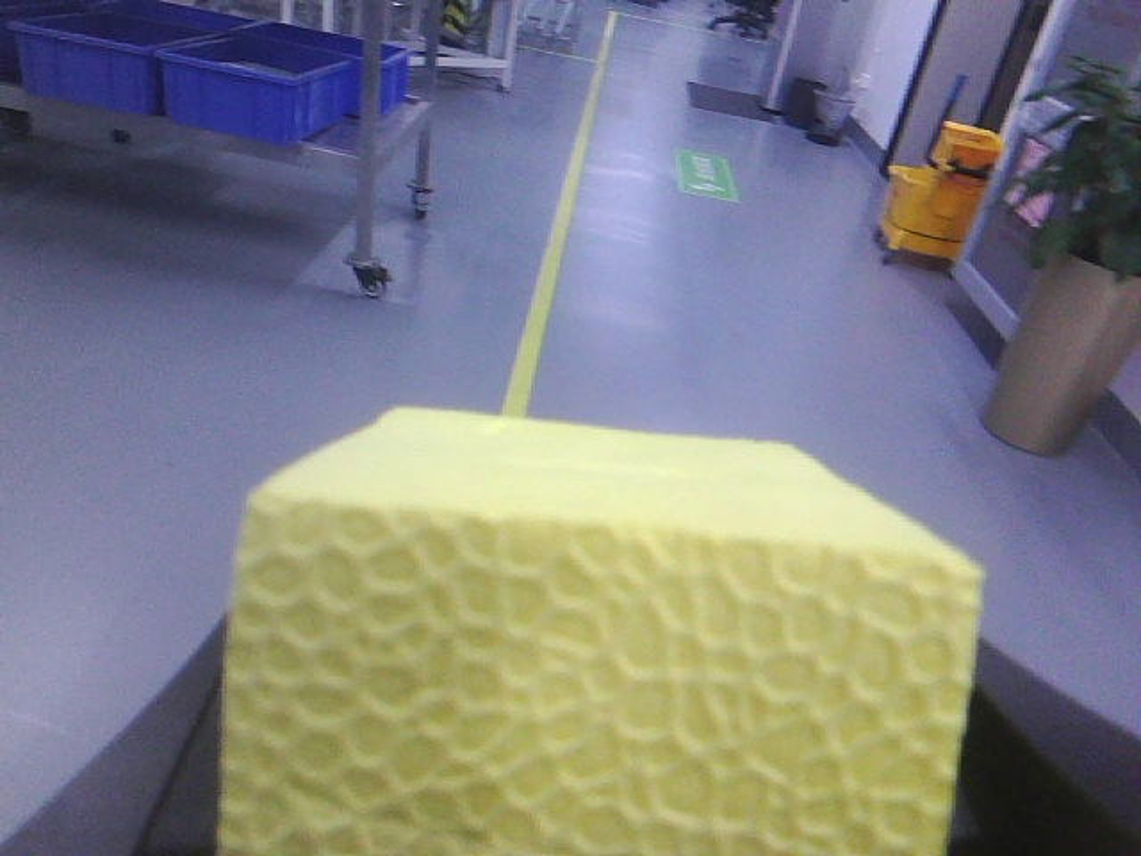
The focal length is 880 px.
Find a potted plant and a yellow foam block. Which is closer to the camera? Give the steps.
Potted plant: pixel (1070, 268), depth: about 217.3 cm
Yellow foam block: pixel (598, 641), depth: about 7.2 cm
Compare the depths: 7.2 < 217.3
Closer to the camera: yellow foam block
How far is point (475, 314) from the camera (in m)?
2.397
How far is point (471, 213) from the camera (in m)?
3.011
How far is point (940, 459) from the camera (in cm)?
215.1
